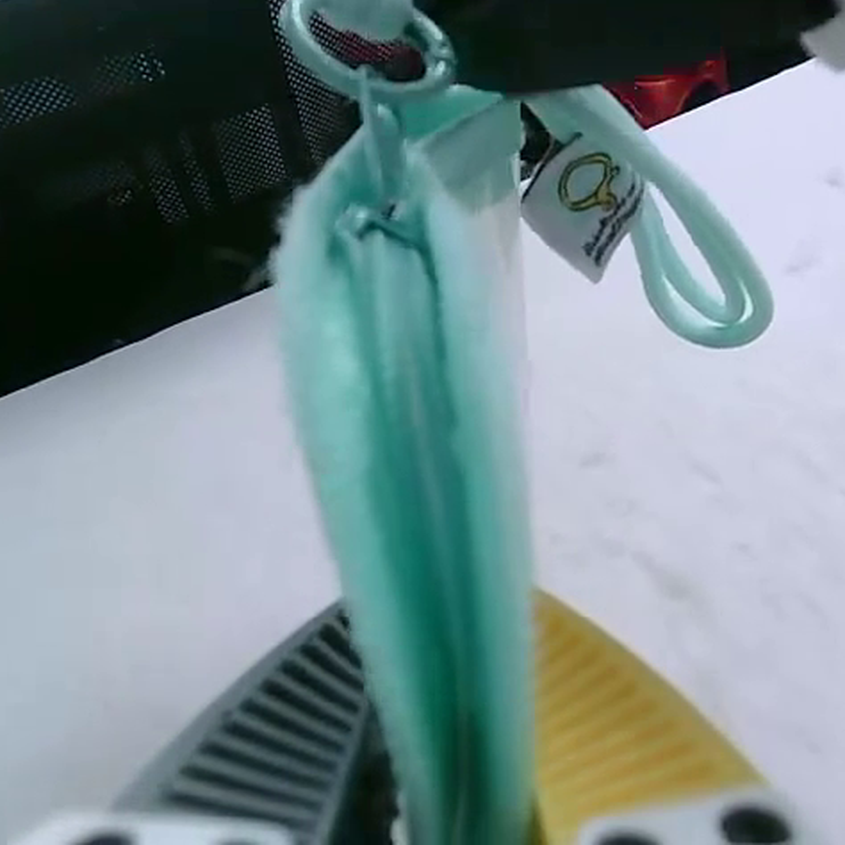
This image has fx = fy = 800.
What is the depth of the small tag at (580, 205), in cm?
16.1
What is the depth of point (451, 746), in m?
0.129
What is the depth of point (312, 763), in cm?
12.2
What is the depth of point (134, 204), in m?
0.579
